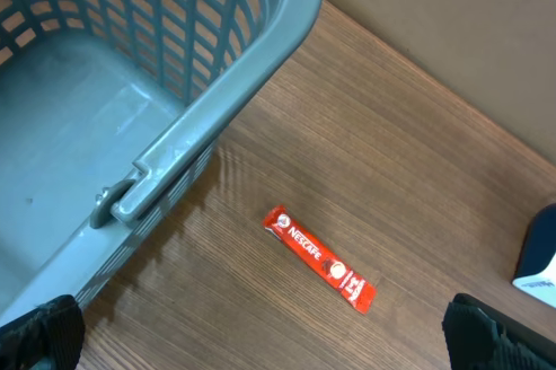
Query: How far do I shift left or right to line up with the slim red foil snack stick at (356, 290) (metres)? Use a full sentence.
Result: The left-right offset of the slim red foil snack stick at (356, 290) with respect to the end effector is 0.106 metres right.
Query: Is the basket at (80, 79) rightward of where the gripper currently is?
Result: no
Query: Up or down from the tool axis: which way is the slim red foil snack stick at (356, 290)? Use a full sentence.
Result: In the tool frame, pointing straight at the slim red foil snack stick at (356, 290) requires the gripper to move down.
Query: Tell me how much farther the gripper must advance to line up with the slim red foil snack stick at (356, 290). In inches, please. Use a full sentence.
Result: The along-axis distance from the fingertips to the slim red foil snack stick at (356, 290) works out to 10.0 inches.
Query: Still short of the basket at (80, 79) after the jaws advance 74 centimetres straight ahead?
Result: no
